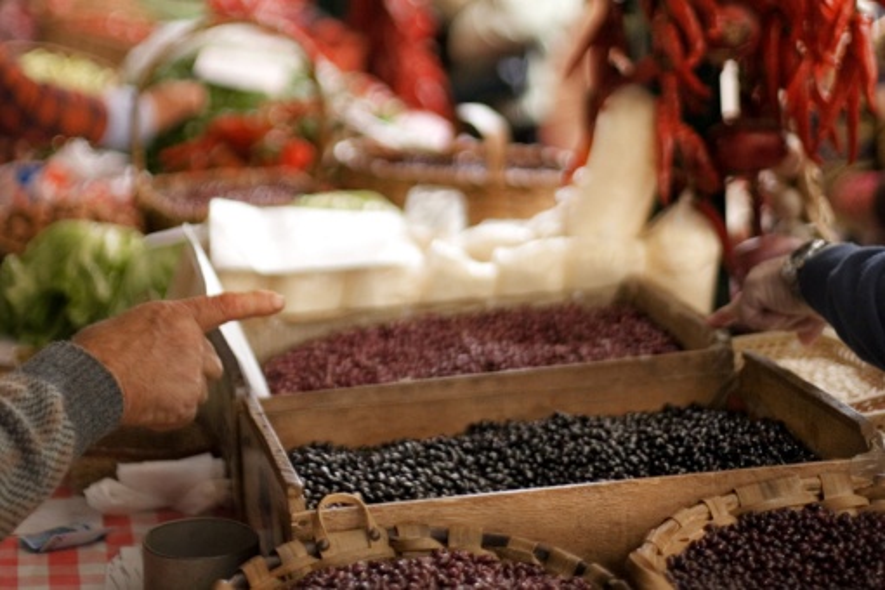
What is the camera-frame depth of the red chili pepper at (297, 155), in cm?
420.7
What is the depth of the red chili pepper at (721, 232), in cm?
258.0
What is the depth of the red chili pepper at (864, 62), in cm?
240.0
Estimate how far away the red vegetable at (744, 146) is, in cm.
250.6
